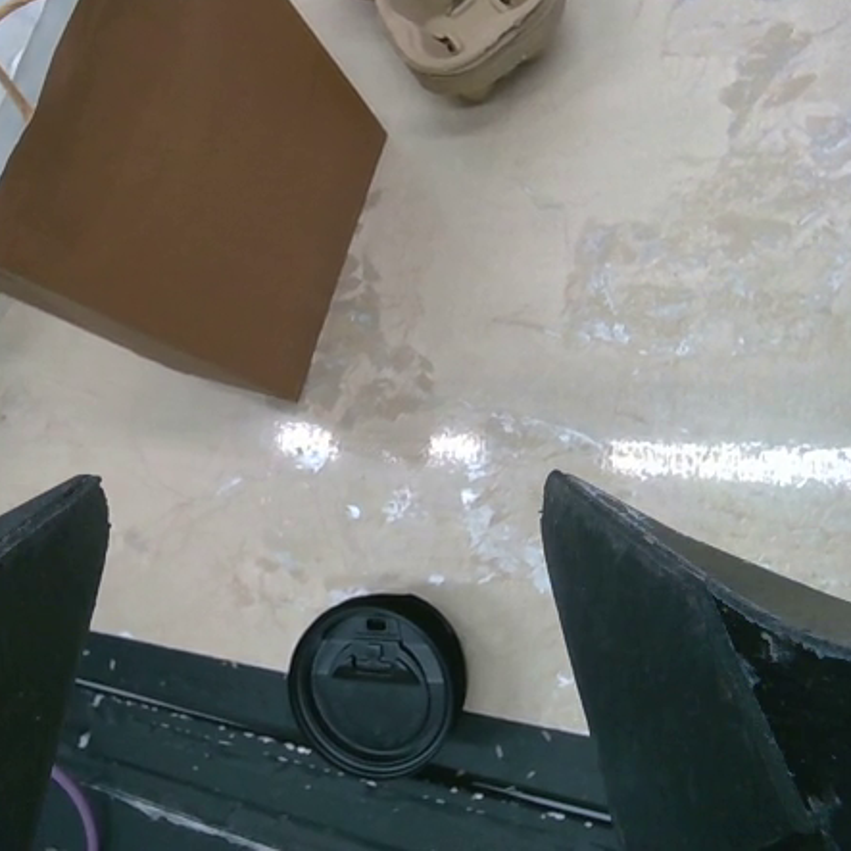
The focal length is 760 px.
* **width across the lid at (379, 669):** 9.7 cm
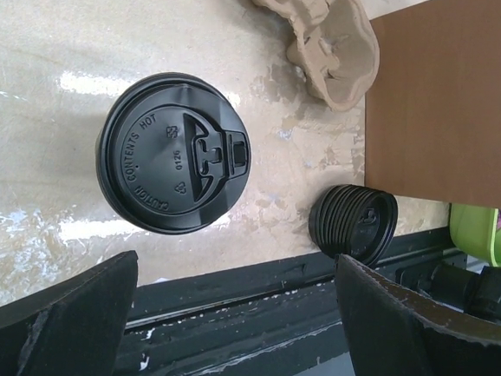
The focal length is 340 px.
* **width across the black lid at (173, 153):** 8.2 cm
